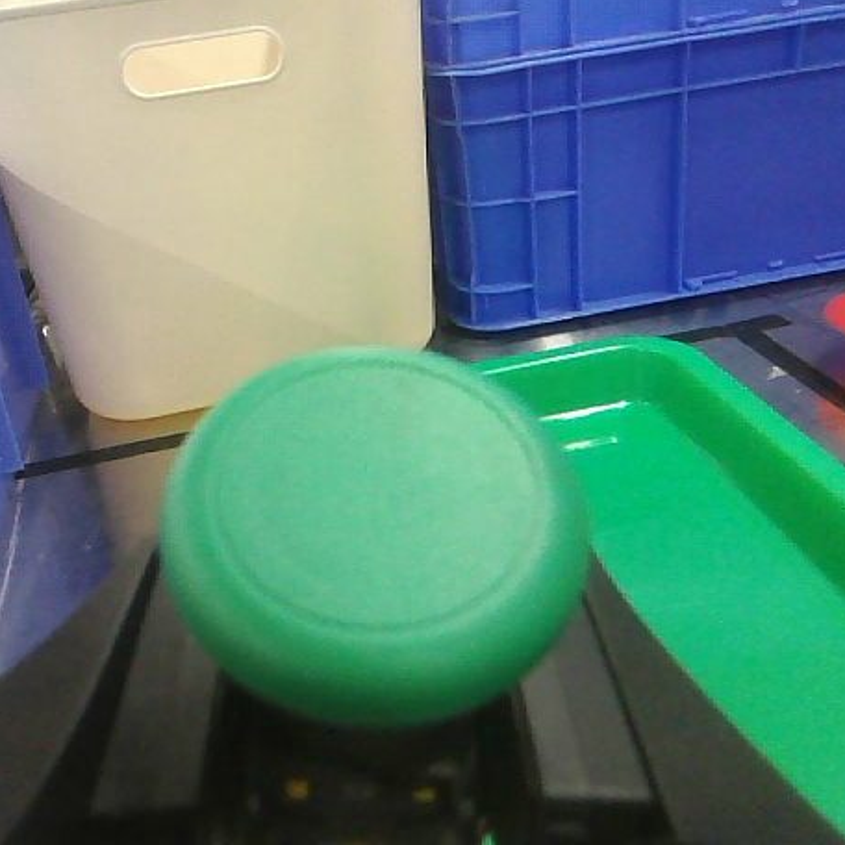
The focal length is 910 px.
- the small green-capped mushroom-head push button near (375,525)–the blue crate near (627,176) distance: 51 centimetres.
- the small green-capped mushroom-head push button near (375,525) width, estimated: 4 centimetres.
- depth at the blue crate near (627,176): 55 centimetres.
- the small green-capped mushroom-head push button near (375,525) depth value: 8 centimetres.
